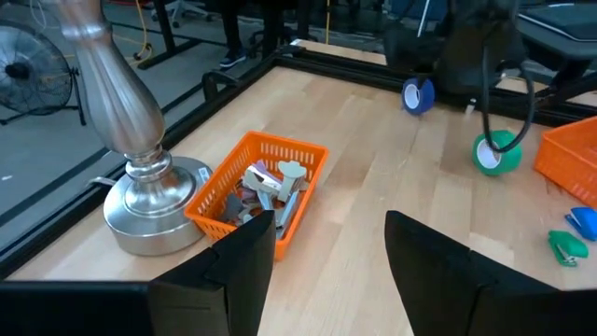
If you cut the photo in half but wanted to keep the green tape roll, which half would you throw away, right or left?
left
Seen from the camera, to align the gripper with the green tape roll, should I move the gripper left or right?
right
